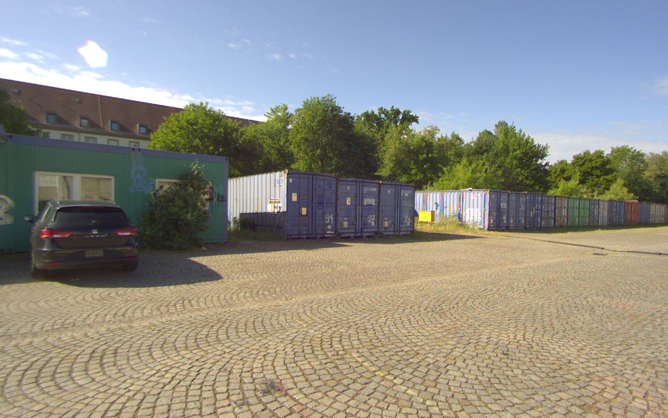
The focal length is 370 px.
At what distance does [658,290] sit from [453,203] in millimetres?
18784

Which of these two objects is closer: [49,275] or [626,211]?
[49,275]

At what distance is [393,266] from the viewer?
30.1ft

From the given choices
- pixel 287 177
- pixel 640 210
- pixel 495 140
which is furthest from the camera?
pixel 495 140

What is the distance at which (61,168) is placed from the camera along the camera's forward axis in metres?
10.6

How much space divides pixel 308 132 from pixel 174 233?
2988cm

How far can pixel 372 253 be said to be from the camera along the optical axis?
10.9m

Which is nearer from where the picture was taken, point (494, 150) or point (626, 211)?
point (626, 211)

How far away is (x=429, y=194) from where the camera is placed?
89.4ft

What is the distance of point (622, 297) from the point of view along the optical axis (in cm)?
618

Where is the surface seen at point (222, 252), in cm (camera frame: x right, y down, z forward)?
(-305, 115, 1024)

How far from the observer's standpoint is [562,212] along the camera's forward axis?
102ft

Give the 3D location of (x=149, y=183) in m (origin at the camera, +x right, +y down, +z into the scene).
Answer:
(-5.85, -0.76, 11.95)

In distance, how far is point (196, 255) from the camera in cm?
944

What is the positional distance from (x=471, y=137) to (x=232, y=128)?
136ft

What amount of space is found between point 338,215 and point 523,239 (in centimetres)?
861

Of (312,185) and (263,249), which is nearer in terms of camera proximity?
(263,249)

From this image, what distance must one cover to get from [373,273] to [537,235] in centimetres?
1469

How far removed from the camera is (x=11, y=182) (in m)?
9.88

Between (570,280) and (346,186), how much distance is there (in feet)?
33.0

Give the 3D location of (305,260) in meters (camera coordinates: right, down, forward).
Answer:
(-0.74, 1.26, 9.59)

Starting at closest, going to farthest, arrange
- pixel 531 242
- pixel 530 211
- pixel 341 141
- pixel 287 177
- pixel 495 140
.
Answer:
pixel 287 177
pixel 531 242
pixel 530 211
pixel 341 141
pixel 495 140

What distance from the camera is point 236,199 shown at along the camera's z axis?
728 inches
